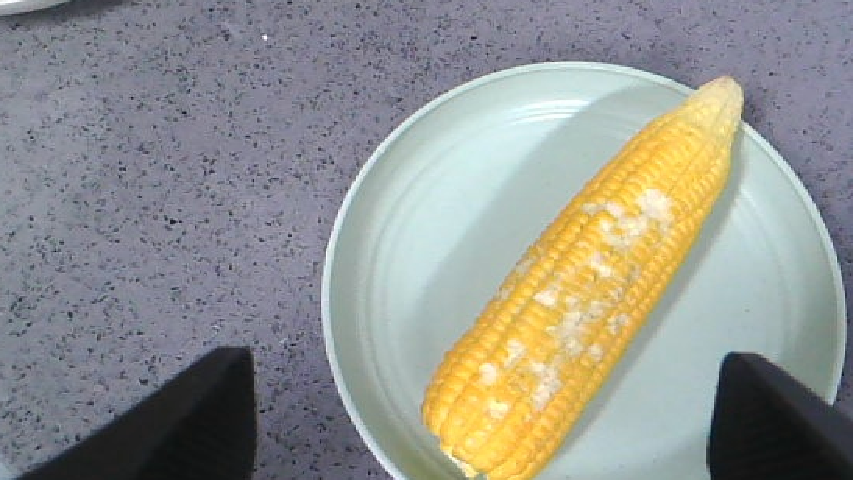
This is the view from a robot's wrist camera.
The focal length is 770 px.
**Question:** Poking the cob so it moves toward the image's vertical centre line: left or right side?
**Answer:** right

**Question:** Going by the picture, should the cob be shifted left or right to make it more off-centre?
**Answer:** right

